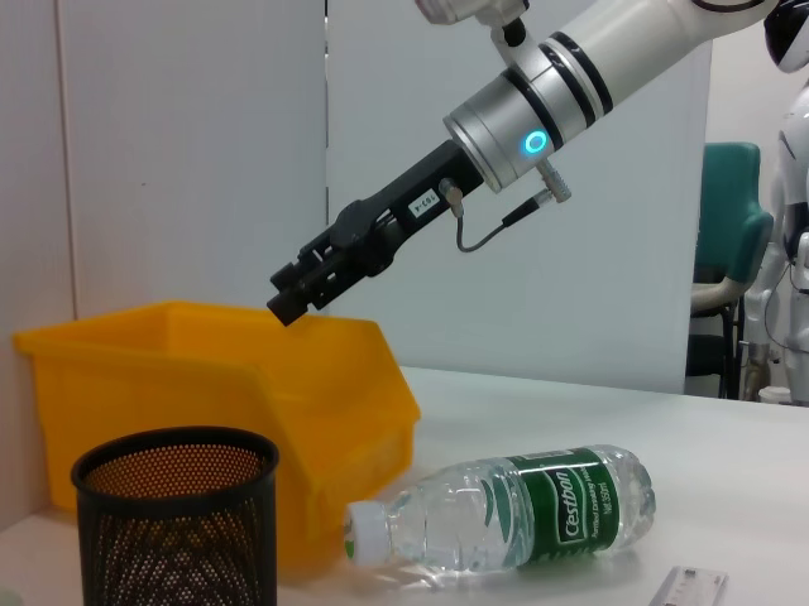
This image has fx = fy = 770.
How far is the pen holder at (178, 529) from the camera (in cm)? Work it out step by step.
Actual size ≈ 7.5 cm
Edge pixels: (77, 516), (274, 516)
Size in the image = 274 - 77 = 197 px
Distance from the camera = focal length · actual size / size in the image = 770 · 7.5 / 197 = 29.3 cm
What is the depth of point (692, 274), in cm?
75.7
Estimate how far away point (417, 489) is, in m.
0.413
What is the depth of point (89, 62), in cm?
51.2
